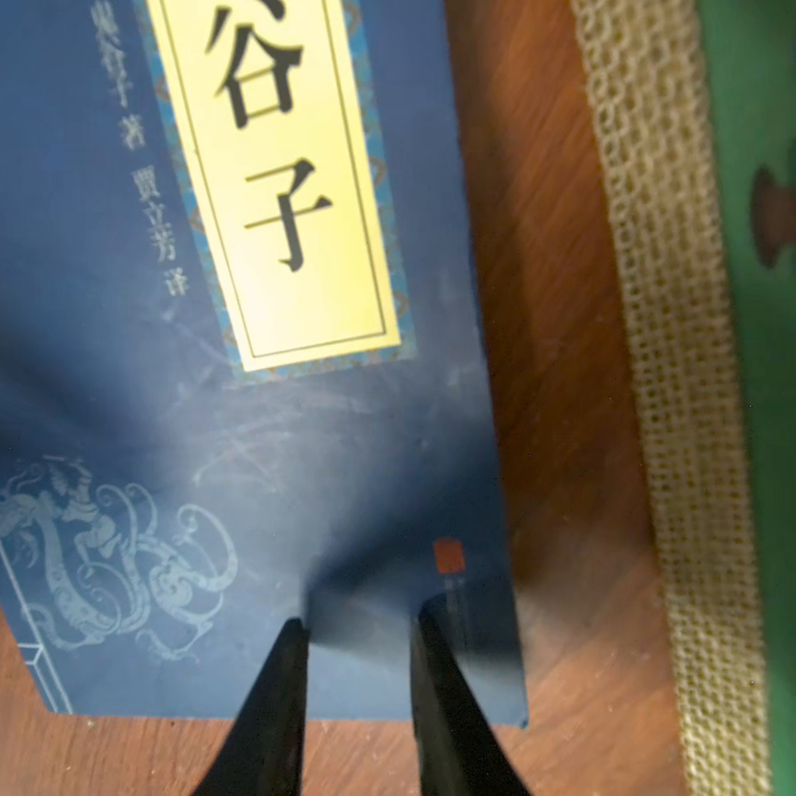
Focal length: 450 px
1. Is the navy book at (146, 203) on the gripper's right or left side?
left
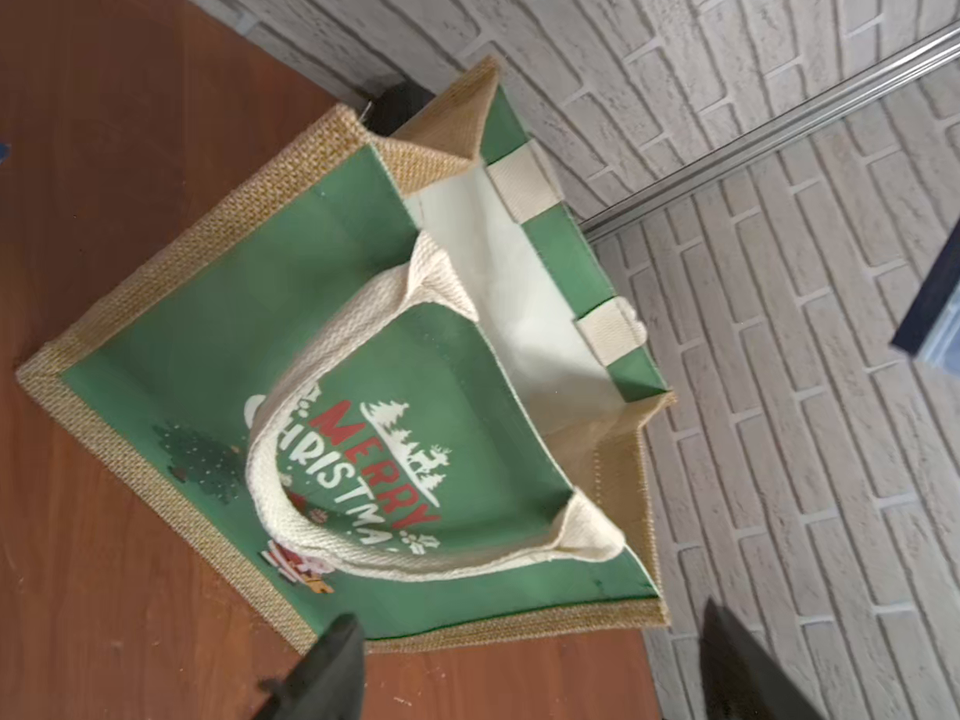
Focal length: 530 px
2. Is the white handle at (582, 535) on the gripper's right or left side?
right
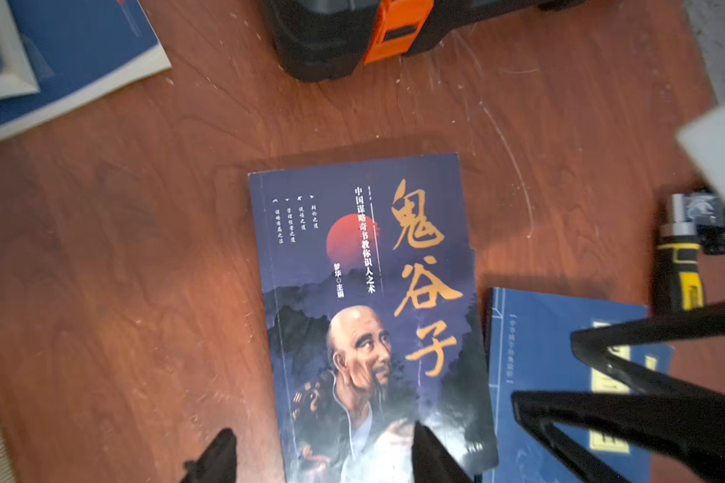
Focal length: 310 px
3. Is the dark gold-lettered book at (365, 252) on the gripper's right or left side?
right
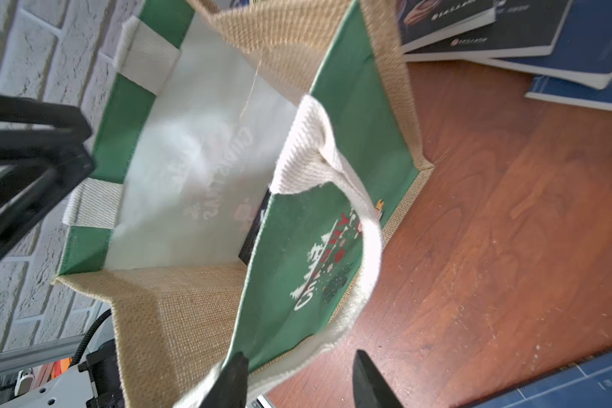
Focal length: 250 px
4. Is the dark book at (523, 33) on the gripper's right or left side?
right
